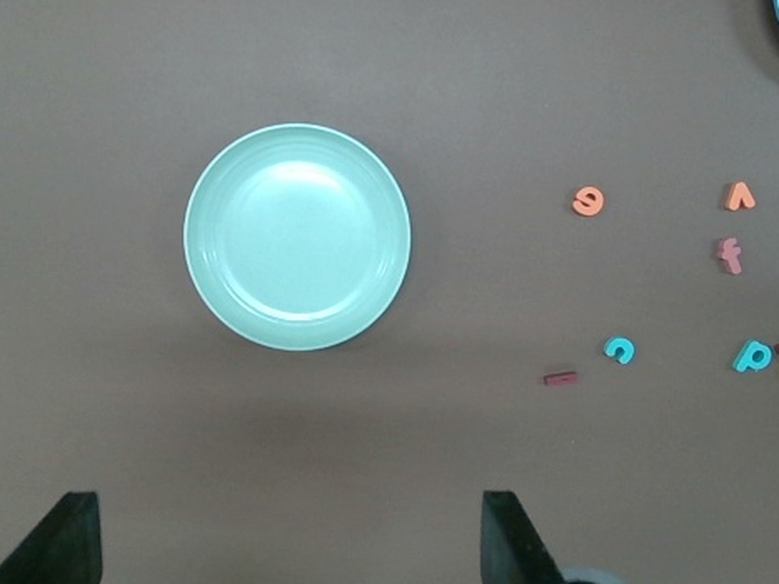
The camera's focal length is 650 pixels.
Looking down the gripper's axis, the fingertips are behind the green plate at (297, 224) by 42.0 cm.
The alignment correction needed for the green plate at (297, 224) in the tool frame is 2.2 cm left and 5.8 cm up.
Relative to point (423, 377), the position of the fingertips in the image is lower.
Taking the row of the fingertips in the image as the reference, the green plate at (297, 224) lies above it.
